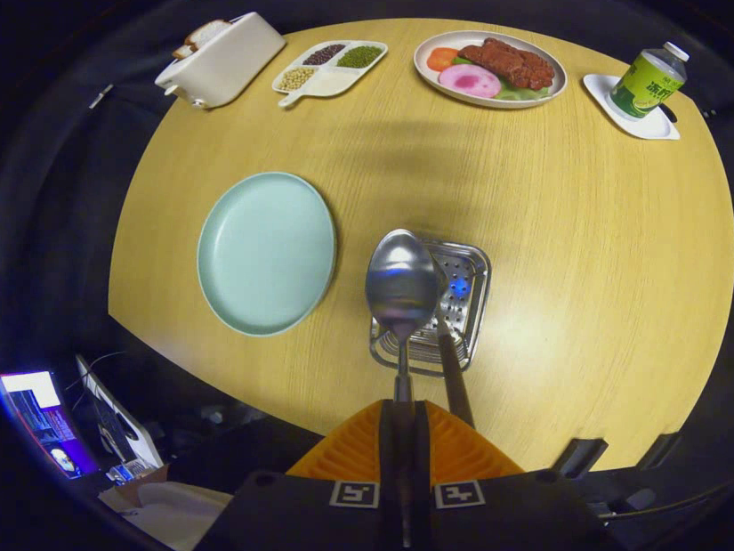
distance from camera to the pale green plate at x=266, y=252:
34.1 centimeters.
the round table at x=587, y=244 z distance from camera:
23.9 centimeters.
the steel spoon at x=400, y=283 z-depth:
13.3 centimeters.
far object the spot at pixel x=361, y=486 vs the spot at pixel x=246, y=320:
The spot at pixel x=246, y=320.
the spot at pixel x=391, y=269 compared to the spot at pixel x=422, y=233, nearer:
The spot at pixel x=391, y=269.
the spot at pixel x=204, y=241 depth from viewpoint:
34.0 centimeters.
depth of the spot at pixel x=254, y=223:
34.6 centimeters.
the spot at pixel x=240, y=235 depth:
35.0 centimeters.
